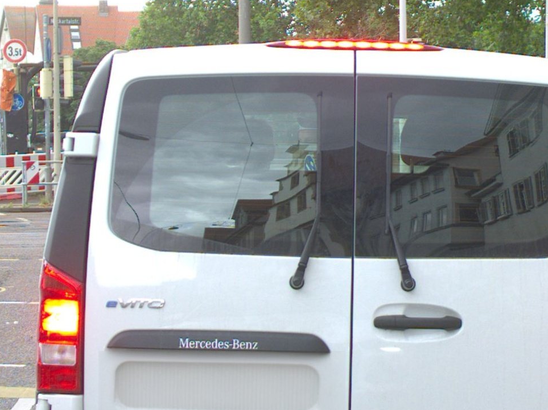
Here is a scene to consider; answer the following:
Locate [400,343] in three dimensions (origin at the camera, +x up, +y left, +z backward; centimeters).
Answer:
(-36, -34, -515)

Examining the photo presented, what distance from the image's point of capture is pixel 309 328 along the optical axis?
5.17 meters

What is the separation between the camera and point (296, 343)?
202 inches

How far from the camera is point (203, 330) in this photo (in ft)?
16.8

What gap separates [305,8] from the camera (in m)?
48.3

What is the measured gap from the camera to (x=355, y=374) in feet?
16.9

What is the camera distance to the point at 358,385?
514cm

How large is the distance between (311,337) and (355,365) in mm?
143

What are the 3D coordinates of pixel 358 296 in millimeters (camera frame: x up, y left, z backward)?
(-239, -222, -5152)

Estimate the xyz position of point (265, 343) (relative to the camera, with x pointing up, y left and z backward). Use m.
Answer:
(-0.36, 0.02, -5.14)

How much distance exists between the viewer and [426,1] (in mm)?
49589

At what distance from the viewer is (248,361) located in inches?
203

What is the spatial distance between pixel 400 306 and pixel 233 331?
447mm

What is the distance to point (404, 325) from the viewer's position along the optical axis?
516cm

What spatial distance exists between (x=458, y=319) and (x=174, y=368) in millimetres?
765

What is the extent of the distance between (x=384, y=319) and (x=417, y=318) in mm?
90
